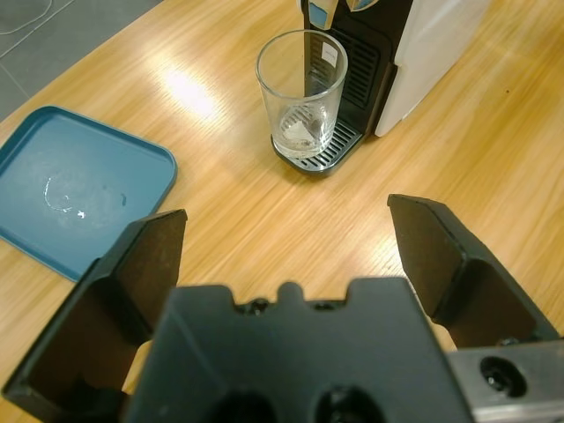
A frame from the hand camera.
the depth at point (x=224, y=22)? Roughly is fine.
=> 15 in.
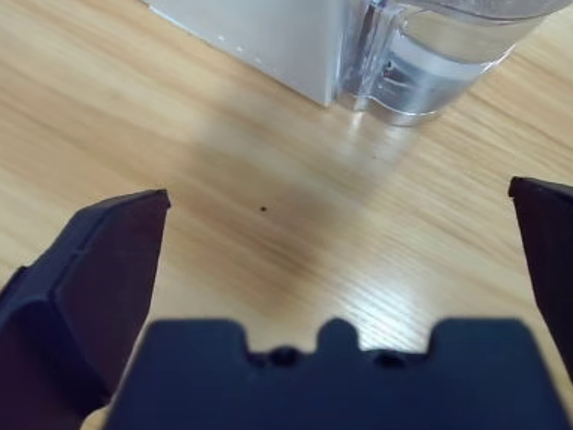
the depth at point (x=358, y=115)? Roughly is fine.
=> 11 in.
